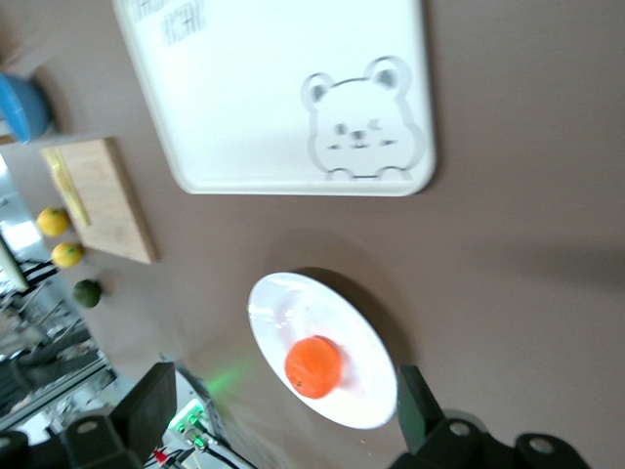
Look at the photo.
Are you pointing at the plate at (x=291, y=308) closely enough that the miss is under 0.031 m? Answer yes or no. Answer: No
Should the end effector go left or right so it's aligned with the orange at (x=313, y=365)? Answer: right
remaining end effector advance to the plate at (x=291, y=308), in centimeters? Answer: 33.2
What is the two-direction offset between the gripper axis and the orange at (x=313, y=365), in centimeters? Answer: 1.2 right, then 12.8 down
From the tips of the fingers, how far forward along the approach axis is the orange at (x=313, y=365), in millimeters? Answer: 275
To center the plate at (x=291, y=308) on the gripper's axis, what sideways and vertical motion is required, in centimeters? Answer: 1.7 left, then 7.5 down
